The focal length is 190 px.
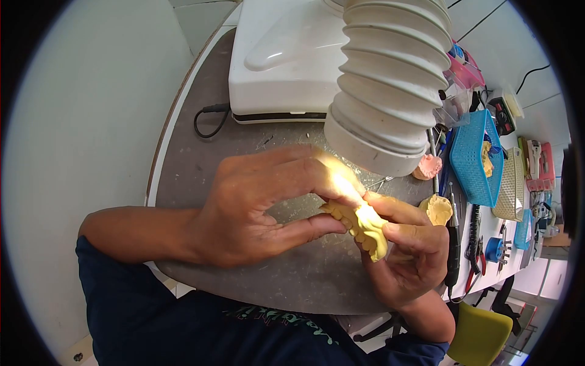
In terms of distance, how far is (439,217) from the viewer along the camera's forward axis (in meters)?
0.203

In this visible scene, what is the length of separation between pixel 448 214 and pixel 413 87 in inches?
9.46

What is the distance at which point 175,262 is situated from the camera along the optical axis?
0.190m

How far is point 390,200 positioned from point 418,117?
0.068 m

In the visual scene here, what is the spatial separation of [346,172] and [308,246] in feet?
0.385

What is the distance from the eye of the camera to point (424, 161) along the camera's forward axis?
0.699 feet

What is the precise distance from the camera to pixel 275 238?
0.124 meters

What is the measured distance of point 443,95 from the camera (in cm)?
20.9

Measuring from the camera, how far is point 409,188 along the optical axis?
0.217 metres

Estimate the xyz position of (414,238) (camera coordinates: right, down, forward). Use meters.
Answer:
(0.079, 0.031, 0.098)

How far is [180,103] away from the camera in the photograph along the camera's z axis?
0.639ft

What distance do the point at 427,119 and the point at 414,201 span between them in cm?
19.4

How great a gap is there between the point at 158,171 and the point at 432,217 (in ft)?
1.223

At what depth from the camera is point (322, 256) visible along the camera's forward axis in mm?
203

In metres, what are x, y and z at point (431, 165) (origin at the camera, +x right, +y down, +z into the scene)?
(0.196, -0.034, 0.203)

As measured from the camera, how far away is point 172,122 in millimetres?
195

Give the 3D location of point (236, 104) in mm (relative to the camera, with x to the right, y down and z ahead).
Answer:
(-49, -79, 155)
